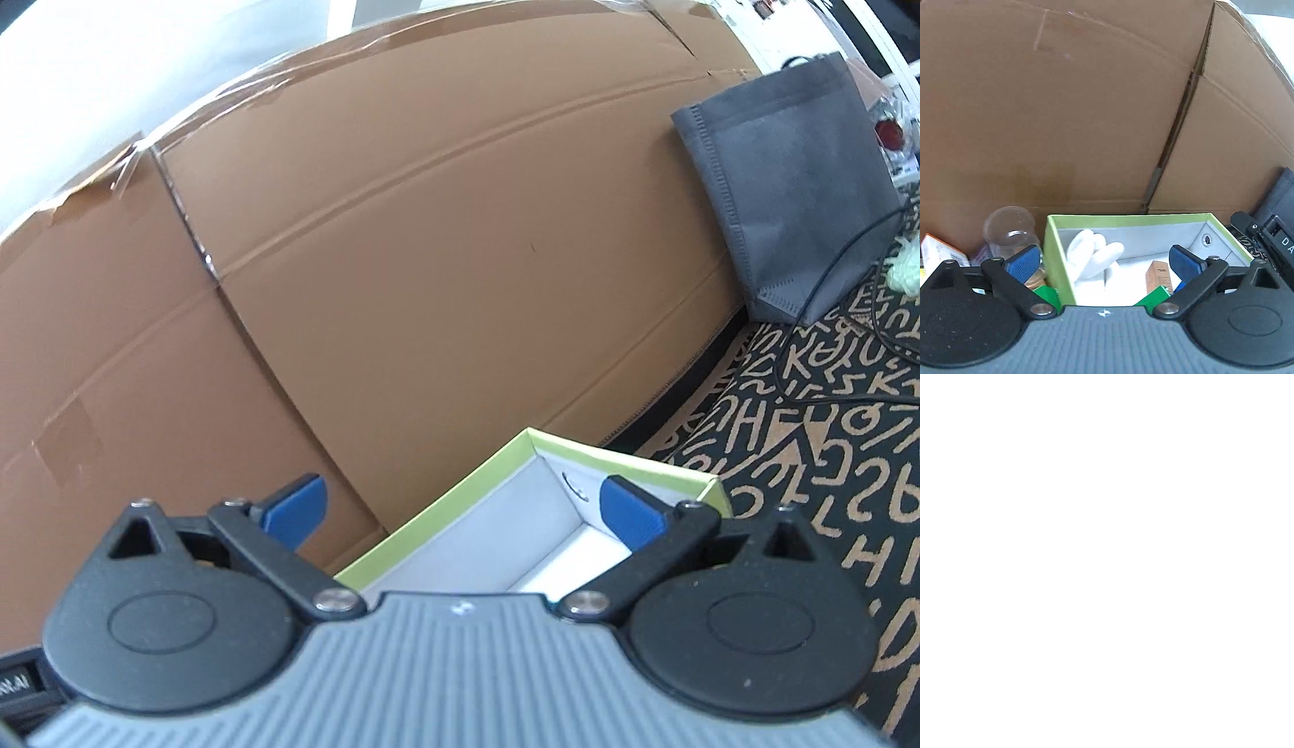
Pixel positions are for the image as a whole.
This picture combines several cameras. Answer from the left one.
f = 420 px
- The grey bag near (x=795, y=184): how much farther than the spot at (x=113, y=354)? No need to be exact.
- I'd say 0.08 meters.
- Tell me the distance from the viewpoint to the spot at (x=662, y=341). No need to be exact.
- 0.44 meters or so.
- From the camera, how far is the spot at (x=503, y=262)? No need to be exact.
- Maybe 0.37 meters.
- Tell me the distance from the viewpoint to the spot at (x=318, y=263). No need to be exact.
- That's 0.32 meters.
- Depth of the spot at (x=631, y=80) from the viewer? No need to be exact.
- About 0.46 meters from the camera.
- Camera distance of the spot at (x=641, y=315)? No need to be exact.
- Looks like 0.43 meters.
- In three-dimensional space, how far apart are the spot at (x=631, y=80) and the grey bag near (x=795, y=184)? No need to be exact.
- They're about 0.28 meters apart.
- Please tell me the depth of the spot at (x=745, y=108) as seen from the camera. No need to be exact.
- 0.33 meters.
